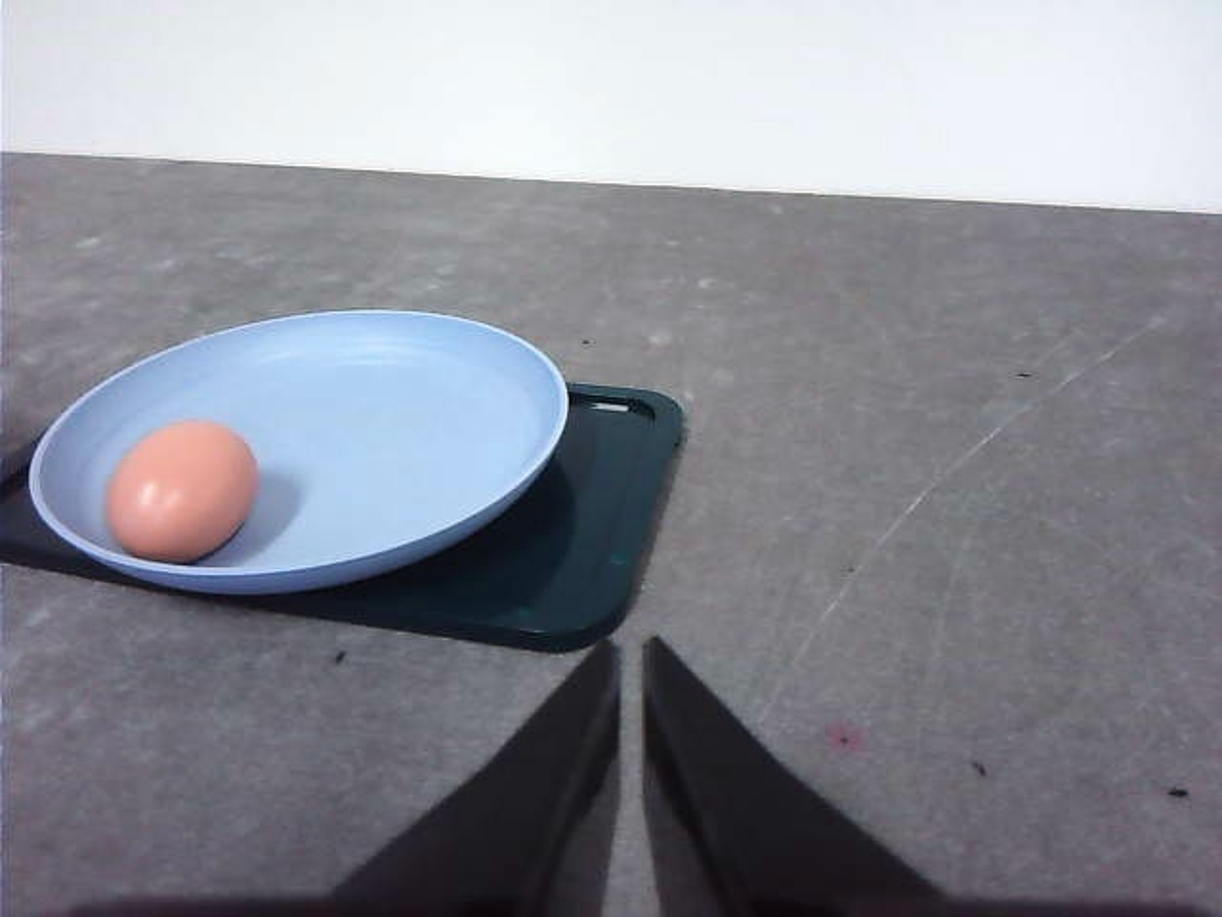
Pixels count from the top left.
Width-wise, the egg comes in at 5 cm.
